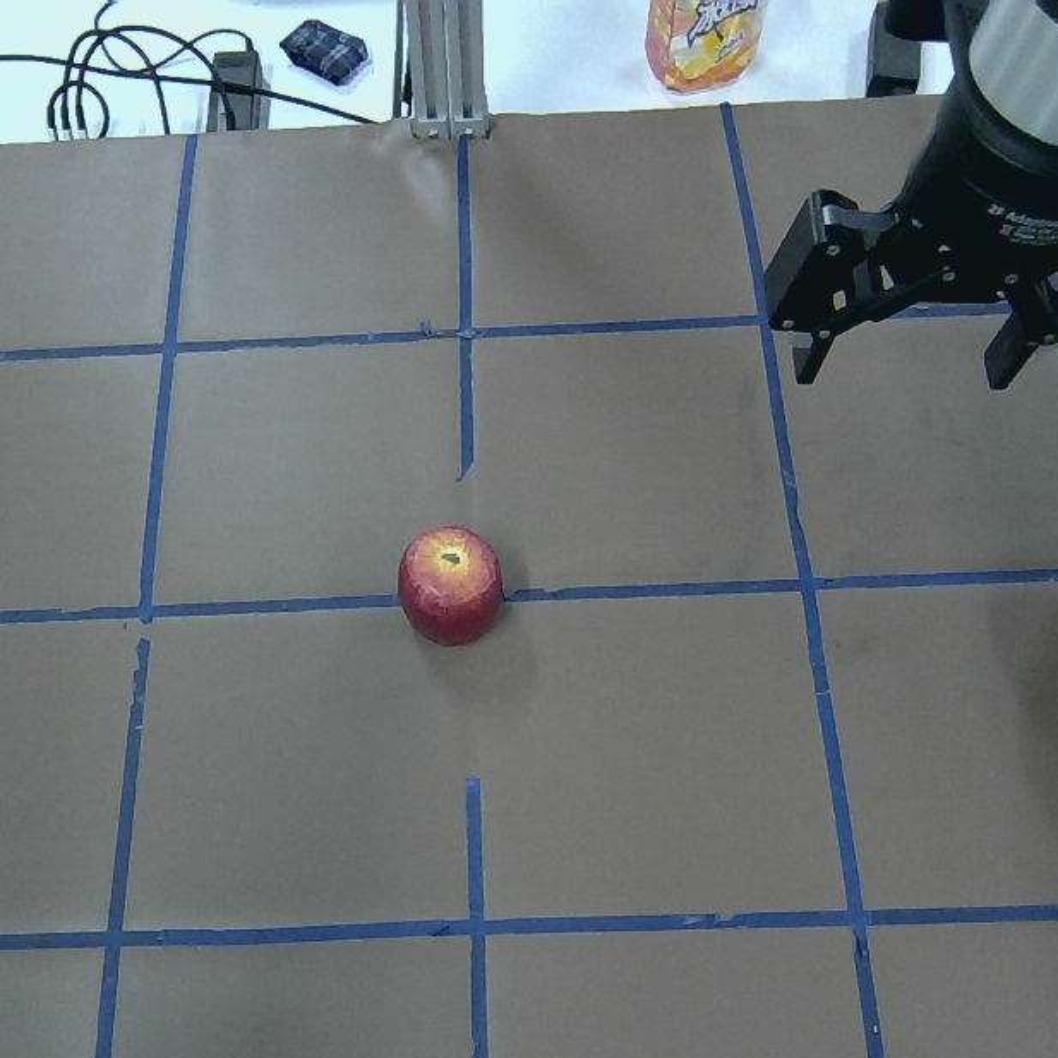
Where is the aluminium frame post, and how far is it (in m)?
(439, 81), 1.008 m
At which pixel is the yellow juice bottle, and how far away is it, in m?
(691, 47), 1.136 m
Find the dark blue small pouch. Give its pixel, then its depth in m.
(328, 54), 1.203 m
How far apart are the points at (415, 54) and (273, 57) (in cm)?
30.4
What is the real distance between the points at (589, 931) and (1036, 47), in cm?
56.2
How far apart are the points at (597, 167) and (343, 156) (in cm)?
22.6
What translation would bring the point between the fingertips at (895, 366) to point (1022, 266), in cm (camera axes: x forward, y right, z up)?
-12.4, 0.1, 1.1
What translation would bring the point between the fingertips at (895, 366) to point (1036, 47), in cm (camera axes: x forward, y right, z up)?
-19.6, -3.0, 5.9
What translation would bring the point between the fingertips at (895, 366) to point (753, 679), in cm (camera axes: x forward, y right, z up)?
27.1, 0.2, -16.4
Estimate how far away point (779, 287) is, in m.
0.51
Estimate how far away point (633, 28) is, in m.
1.21
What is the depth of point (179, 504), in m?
0.93
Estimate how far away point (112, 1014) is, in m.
0.77
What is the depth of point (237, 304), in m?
1.00
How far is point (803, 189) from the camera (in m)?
1.03
